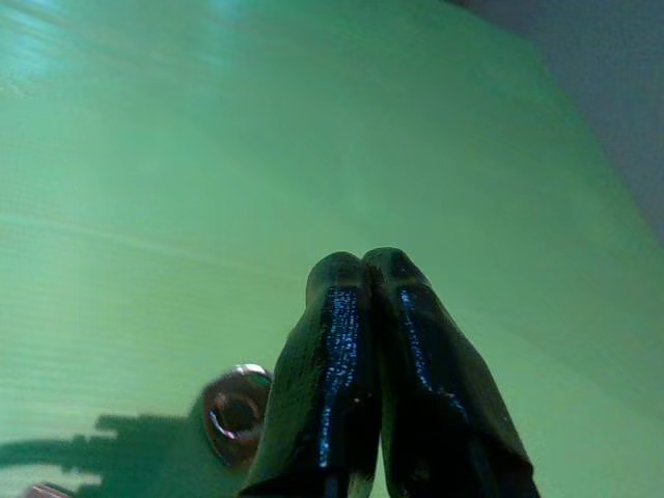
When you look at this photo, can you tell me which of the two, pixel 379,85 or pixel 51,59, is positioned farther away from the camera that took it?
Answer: pixel 379,85
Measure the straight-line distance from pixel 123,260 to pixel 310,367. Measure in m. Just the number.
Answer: 0.111
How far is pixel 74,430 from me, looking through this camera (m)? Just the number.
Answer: 0.109
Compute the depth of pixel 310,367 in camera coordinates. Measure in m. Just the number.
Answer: 0.055
